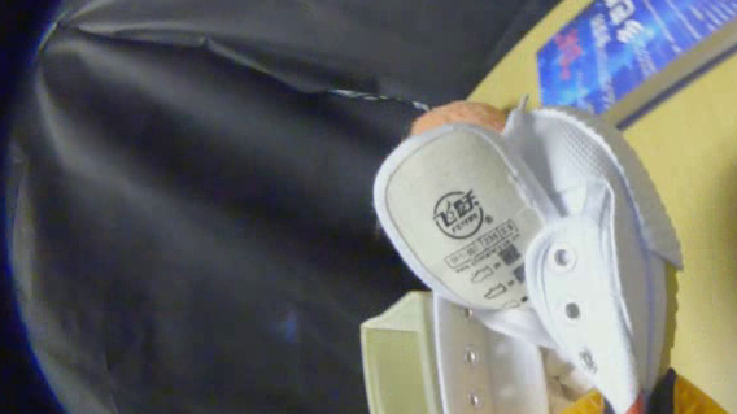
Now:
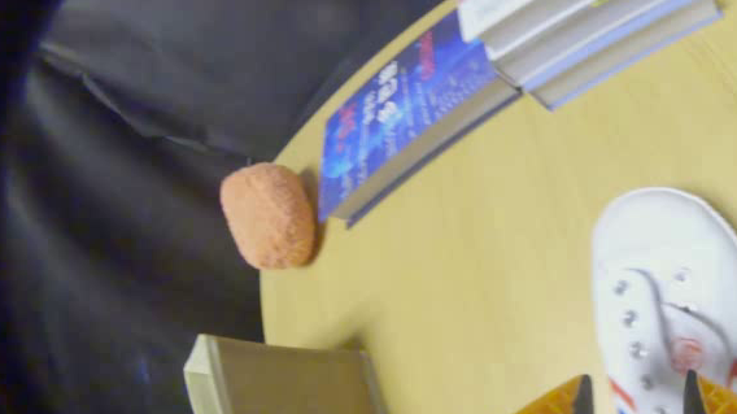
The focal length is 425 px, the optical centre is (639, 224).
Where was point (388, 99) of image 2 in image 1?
[627, 19]
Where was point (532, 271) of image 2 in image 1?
out of view
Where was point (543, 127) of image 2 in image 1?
out of view
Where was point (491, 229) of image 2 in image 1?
out of view
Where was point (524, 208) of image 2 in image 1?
out of view
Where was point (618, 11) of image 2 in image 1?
out of view
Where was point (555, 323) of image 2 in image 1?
out of view
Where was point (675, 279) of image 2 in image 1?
out of view
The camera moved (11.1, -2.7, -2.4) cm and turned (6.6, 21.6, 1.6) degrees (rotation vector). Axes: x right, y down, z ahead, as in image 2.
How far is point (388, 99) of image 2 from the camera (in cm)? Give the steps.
Match in image 1: (627, 19)
Lens distortion: too large to triangulate
Estimated depth: about 37.6 cm
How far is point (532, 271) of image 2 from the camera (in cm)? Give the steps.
Match in image 1: out of view, so can't triangulate
Estimated depth: about 29.1 cm
